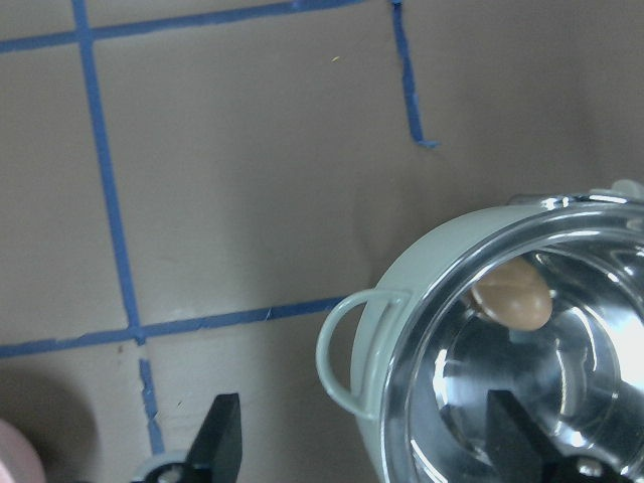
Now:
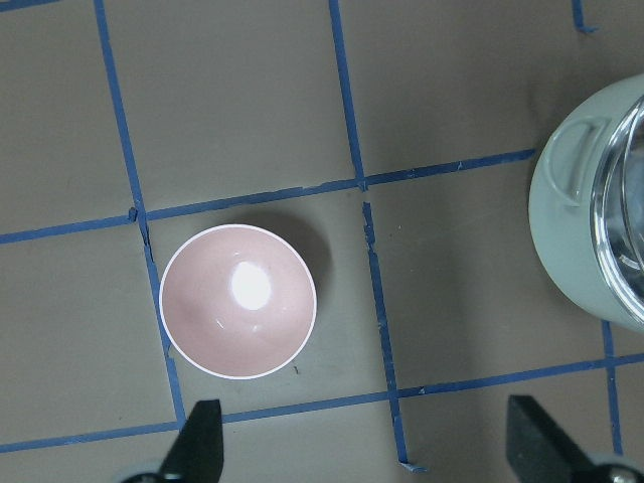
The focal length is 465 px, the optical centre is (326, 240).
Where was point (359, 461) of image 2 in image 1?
out of view
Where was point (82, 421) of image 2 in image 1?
out of view
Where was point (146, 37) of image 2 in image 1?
out of view
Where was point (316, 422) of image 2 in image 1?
out of view
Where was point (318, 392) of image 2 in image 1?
hidden
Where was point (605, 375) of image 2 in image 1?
hidden
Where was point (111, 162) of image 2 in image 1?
out of view
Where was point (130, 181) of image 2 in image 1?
out of view
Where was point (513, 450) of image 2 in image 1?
on the gripper
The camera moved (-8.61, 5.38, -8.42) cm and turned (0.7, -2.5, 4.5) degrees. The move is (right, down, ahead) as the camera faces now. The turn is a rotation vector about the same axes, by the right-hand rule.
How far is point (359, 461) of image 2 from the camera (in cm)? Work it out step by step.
In image 1: out of view, so can't triangulate
Estimated depth ≈ 52.6 cm
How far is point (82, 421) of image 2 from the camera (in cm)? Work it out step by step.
In image 1: out of view, so can't triangulate
Estimated depth ≈ 52.7 cm
